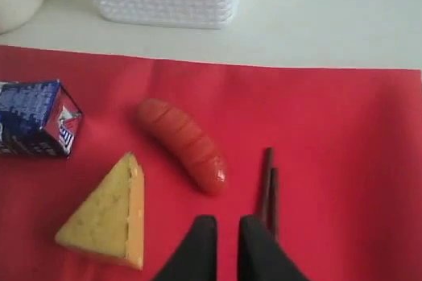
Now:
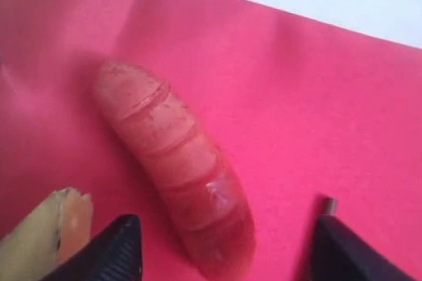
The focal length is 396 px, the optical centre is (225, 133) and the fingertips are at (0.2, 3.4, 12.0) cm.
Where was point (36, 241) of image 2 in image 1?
[120, 176]
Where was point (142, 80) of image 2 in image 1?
[160, 103]
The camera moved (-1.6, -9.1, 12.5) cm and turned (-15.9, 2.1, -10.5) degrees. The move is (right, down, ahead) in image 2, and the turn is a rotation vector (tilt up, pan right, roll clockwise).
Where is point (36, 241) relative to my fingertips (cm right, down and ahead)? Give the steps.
Same point in image 1: (120, 176)
Lens distortion: small
Without the rotation = (120, 176) rotated by (15.9, -2.1, 10.5) degrees = (107, 44)
Parallax in y = 44 - 241 = -197 px
Pixels from centre = 44 - 133 = -89 px
Depth = (focal length × move down - pixels from centre × move ahead) / parallax = (396 × (-9.1) - (-89) × 12.5) / (-197) = (-3603.6 - (-1112.5)) / (-197) = -2491.1 / (-197) = 12.6 cm
Right of the camera = (x - centre x) × depth / focal length = (36 - 225) × 12.6 / 396 = -6.0 cm
Down from the camera = (y - centre y) × depth / focal length = (241 - 133) × 12.6 / 396 = 3.4 cm
Offset = (right, down, depth) - fingertips = (-6.0, 3.4, 12.6) - (0.2, 3.4, 12.0) = (-6.2, 0.0, 0.6) cm
Is that point where the fingertips would close? no
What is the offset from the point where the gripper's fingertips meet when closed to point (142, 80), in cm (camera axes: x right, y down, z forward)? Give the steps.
Same point in image 1: (160, 103)
Lens distortion: small
Without the rotation = (160, 103) rotated by (15.9, -2.1, 10.5) degrees = (158, -27)
Parallax in y = -27 - 80 = -107 px
Pixels from centre = -27 - 133 = -160 px
Depth = (focal length × move down - pixels from centre × move ahead) / parallax = (396 × (-9.1) - (-160) × 12.5) / (-107) = (-3603.6 - (-2000)) / (-107) = -1603.6 / (-107) = 15.0 cm
Right of the camera = (x - centre x) × depth / focal length = (142 - 225) × 15.0 / 396 = -3.1 cm
Down from the camera = (y - centre y) × depth / focal length = (80 - 133) × 15.0 / 396 = -2.0 cm
Offset = (right, down, depth) - fingertips = (-3.1, -2.0, 15.0) - (0.2, 3.4, 12.0) = (-3.3, -5.4, 3.0) cm
Is that point where the fingertips would close? no
